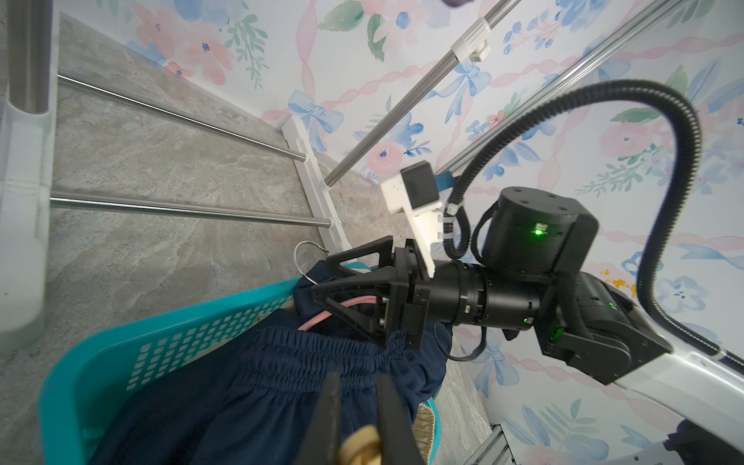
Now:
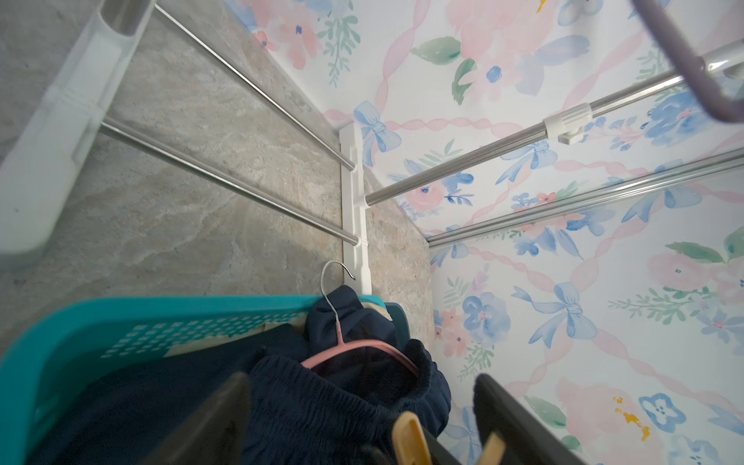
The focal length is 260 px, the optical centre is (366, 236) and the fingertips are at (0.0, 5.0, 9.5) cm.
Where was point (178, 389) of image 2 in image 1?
[197, 385]
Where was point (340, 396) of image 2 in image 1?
[330, 343]
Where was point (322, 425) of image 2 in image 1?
[322, 368]
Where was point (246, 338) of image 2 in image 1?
[244, 332]
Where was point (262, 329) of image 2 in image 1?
[257, 321]
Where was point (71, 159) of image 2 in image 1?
[34, 238]
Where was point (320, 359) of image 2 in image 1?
[312, 323]
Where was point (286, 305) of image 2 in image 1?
[272, 293]
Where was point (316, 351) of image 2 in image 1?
[308, 319]
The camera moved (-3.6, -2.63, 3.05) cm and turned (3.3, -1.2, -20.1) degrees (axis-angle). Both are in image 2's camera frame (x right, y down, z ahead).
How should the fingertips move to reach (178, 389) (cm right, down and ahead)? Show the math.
Match in image 1: (197, 385)
Lens distortion: small
Without the rotation = (197, 385) rotated by (-3.3, 1.2, 20.1) degrees = (156, 335)
Parallax in y = 335 - 389 = -54 px
Pixels from centre = 335 - 236 = 99 px
Depth = (focal length * move down - pixels from centre * move ahead) / parallax = (260 * (-2.63) - 99 * 3.05) / (-54) = (-683.8 - 301.95) / (-54) = -985.75 / (-54) = 18.3 cm
Right of the camera: about -13.3 cm
Down from the camera: about 10.1 cm
From the fingertips = (right, down, depth) - fingertips = (-13.3, 10.1, 18.3) - (0.0, 5.0, 9.5) = (-13.3, 5.1, 8.8) cm
Between the fingers? no
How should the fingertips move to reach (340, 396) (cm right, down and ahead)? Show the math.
Match in image 1: (330, 343)
Lens distortion: small
Without the rotation = (330, 343) rotated by (-3.3, 1.2, 20.1) degrees = (297, 342)
Parallax in y = 342 - 396 = -54 px
Pixels from centre = 342 - 236 = 106 px
Depth = (focal length * move down - pixels from centre * move ahead) / parallax = (260 * (-2.63) - 106 * 3.05) / (-54) = (-683.8 - 323.3) / (-54) = -1007.1 / (-54) = 18.7 cm
Right of the camera: about -1.9 cm
Down from the camera: about 10.8 cm
From the fingertips = (right, down, depth) - fingertips = (-1.9, 10.8, 18.7) - (0.0, 5.0, 9.5) = (-1.9, 5.8, 9.2) cm
Between the fingers? no
